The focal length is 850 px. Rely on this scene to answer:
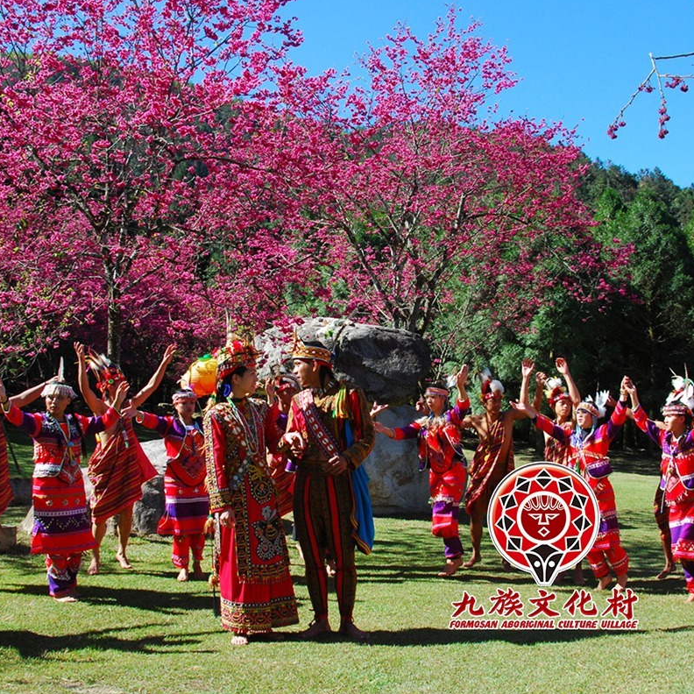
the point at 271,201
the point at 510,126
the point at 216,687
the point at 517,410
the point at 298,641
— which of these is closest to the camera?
the point at 216,687

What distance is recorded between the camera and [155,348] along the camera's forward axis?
2459cm

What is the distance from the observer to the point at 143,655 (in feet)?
17.4

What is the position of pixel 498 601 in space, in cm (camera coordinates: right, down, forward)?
(121, 203, 677)

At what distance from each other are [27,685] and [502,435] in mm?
5428

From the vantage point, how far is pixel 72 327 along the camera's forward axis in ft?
73.2

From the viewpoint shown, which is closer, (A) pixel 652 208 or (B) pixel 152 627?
(B) pixel 152 627

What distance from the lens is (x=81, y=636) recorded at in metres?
5.76

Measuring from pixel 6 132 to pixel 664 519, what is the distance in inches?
315

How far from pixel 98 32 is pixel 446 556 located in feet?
22.5

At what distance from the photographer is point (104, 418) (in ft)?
25.2

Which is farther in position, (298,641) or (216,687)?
(298,641)

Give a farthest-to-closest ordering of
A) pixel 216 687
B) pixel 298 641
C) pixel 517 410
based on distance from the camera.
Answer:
1. pixel 517 410
2. pixel 298 641
3. pixel 216 687

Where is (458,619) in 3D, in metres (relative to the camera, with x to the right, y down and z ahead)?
(0.82, 2.01, 6.25)

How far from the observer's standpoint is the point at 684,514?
7.33 meters

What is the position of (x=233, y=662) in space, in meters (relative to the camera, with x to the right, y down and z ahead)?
(-0.68, 1.88, 5.06)

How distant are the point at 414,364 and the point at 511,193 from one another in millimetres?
3876

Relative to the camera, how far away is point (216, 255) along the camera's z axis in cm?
1772

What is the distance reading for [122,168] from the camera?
9678 millimetres

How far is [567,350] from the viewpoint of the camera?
82.9ft

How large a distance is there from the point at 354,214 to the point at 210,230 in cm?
413

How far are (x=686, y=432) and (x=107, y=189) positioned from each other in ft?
21.1

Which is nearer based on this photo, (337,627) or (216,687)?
(216,687)
